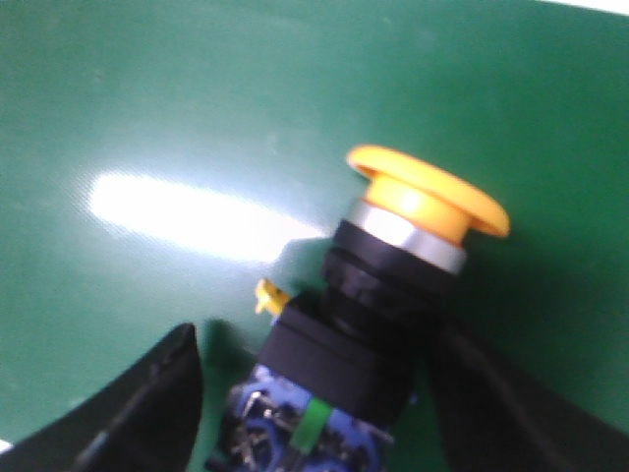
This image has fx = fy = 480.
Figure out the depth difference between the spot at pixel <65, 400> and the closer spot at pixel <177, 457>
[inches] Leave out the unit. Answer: 1.5
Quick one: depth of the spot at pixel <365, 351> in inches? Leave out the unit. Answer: 3.7
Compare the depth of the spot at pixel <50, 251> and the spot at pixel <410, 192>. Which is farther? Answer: spot at pixel <50, 251>
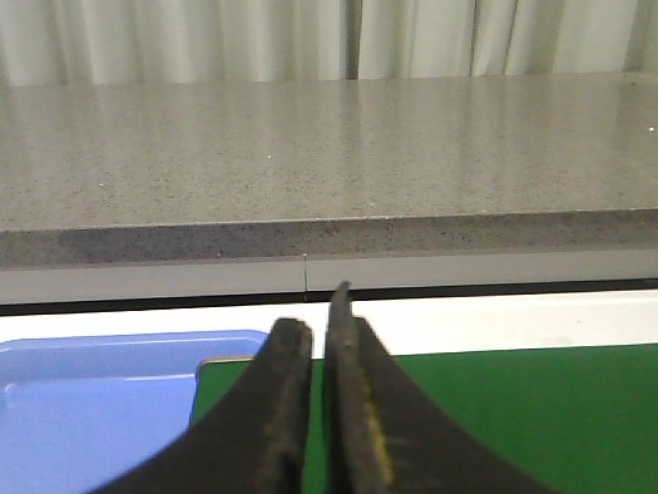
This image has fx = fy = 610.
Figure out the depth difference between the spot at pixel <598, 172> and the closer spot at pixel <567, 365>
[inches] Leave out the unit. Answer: 10.2
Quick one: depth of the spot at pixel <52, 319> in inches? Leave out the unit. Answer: 24.4
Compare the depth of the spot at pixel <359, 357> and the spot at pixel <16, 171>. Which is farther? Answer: spot at pixel <16, 171>
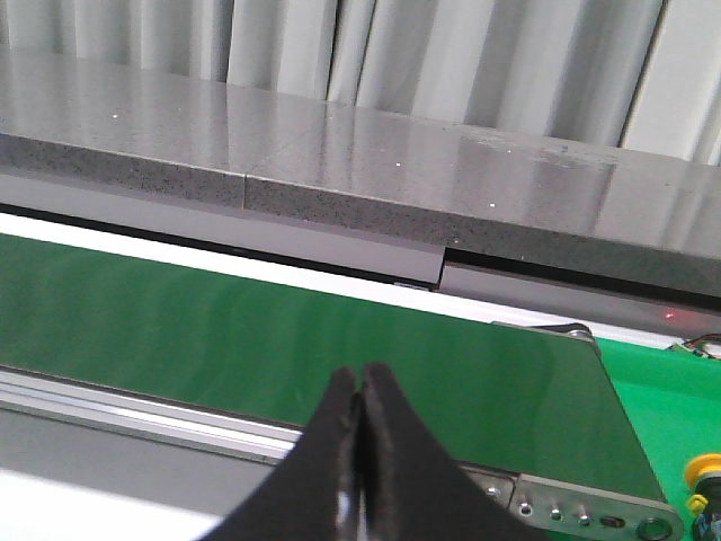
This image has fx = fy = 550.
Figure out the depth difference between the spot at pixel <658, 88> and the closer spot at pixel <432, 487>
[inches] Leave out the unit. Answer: 39.0
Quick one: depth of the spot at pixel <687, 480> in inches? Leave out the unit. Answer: 14.3
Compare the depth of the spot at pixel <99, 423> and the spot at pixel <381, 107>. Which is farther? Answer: spot at pixel <381, 107>
